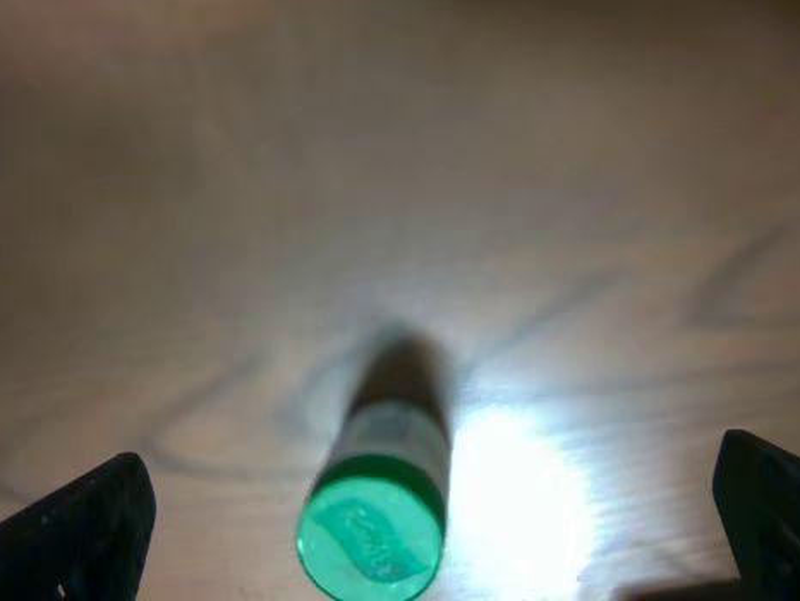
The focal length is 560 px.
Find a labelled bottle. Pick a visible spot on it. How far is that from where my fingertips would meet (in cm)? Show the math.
Where the fingertips would meet: at (419, 494), depth ~ 9.5 cm
Labelled bottle: at (369, 533), depth ~ 23.3 cm
Forward = object depth - fingertip depth = 23.3 - 9.5 = 13.8 cm
Right of the fingertips ~ -2.1 cm
Down from the fingertips ~ 6.7 cm
Distance = sqrt(forward**2 + right**2 + down**2) = sqrt(13.8**2 + (-2.1)**2 + 6.7**2) = 15.5 cm
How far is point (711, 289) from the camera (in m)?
0.285
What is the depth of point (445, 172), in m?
0.287
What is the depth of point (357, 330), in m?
0.307
